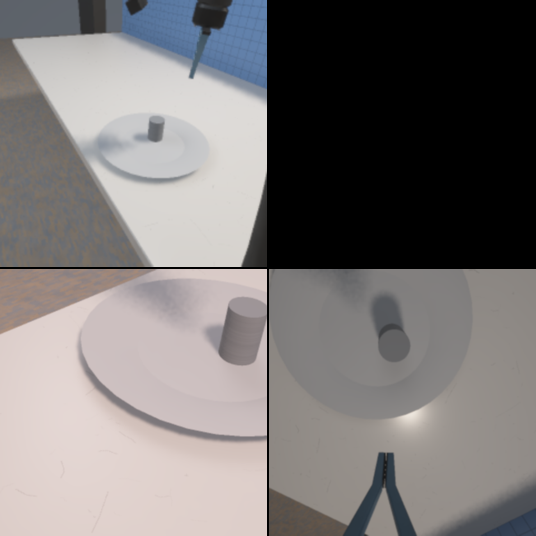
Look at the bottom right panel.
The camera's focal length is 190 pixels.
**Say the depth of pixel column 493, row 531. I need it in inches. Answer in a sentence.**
Pixel column 493, row 531 sits 21.9 in from the camera.

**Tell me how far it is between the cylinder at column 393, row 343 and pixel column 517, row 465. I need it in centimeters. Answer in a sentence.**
The segment joining the cylinder at column 393, row 343 and pixel column 517, row 465 has a length of 40.3 cm.

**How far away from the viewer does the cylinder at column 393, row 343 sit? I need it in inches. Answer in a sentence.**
The depth of the cylinder at column 393, row 343 is 8.8 in.

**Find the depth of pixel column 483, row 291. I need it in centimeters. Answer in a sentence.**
The distance between the lens and pixel column 483, row 291 is 26.0 cm.

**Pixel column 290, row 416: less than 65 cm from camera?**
Yep.

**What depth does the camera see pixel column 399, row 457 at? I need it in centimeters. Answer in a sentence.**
Relative to the camera, pixel column 399, row 457 sits at a depth of 39.0 cm.

